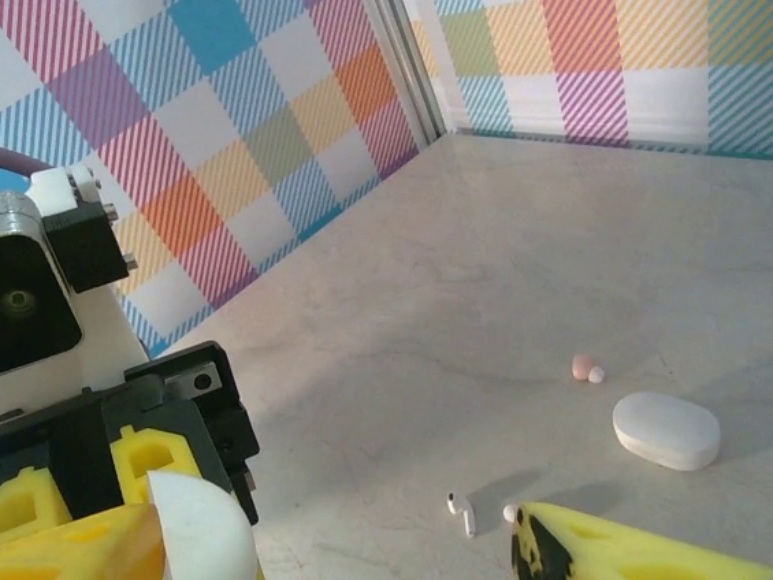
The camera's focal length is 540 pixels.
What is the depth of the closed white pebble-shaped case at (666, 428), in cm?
34.4
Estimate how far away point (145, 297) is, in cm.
76.7
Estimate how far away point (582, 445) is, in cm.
37.4
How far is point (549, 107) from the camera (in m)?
0.687
